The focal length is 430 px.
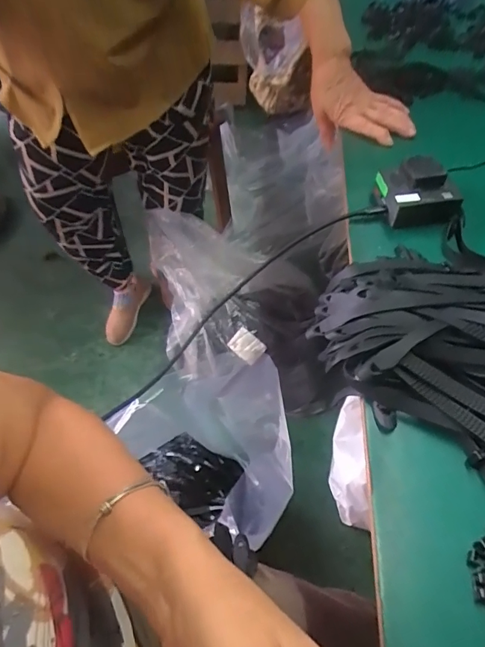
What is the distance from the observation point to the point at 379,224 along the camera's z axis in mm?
501

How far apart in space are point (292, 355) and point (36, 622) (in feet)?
2.831

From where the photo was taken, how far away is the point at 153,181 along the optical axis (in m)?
1.064

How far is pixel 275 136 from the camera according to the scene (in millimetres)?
1733

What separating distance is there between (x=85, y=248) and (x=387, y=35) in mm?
858

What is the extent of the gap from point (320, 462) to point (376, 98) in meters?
0.819

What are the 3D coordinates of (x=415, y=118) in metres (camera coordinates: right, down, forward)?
(0.246, -0.290, 0.609)

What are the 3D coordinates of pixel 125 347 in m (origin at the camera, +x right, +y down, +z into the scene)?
(-0.363, 0.076, 1.330)

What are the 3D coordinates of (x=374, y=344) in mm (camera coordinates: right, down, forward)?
(112, 18, 362)

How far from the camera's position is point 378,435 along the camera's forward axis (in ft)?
1.141

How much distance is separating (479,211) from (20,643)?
543 mm

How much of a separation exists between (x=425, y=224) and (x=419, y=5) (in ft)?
1.931

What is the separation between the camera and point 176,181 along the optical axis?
1024 mm

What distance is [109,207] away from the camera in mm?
1117

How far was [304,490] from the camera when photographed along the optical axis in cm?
105.6

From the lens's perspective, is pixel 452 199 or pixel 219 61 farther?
pixel 219 61

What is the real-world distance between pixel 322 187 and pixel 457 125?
0.595 m

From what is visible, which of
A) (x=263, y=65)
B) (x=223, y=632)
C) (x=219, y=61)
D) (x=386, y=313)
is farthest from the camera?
(x=219, y=61)

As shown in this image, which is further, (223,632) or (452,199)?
(452,199)

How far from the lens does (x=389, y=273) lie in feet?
1.373

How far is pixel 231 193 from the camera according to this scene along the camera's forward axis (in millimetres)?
1782

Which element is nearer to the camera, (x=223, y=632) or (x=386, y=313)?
(x=223, y=632)

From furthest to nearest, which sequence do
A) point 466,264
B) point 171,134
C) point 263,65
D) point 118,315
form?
1. point 263,65
2. point 118,315
3. point 171,134
4. point 466,264
